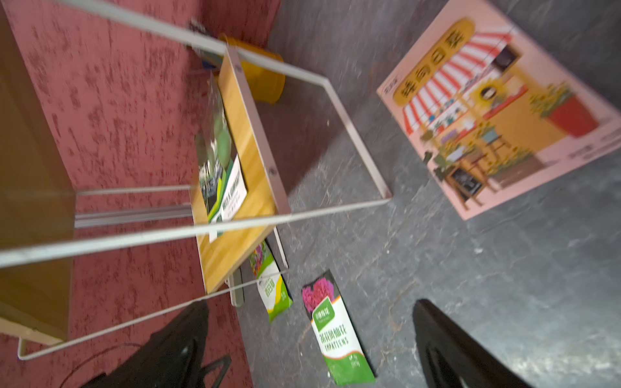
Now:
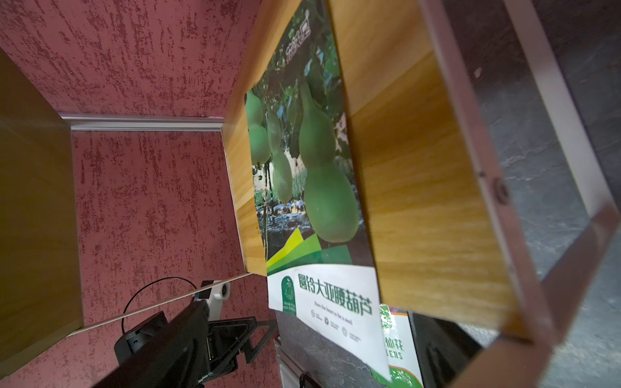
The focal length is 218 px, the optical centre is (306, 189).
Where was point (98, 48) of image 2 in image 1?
[95, 156]
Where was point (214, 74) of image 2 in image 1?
[187, 166]
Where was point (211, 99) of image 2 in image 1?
[184, 187]
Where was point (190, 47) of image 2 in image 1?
[168, 148]
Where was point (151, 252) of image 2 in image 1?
[116, 342]
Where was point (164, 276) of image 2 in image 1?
hidden
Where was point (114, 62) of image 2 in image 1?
[105, 166]
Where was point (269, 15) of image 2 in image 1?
[208, 108]
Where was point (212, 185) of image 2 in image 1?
[185, 263]
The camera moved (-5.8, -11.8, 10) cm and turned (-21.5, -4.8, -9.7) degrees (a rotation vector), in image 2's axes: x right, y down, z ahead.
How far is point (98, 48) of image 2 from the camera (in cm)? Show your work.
Match in image 1: (95, 156)
Lens distortion: small, but non-square pixels can throw off triangulation
Estimated depth ≈ 43.0 cm
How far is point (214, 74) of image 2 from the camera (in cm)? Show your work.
Match in image 1: (187, 166)
Lens distortion: small, but non-square pixels can throw off triangulation
Estimated depth ≈ 57.6 cm
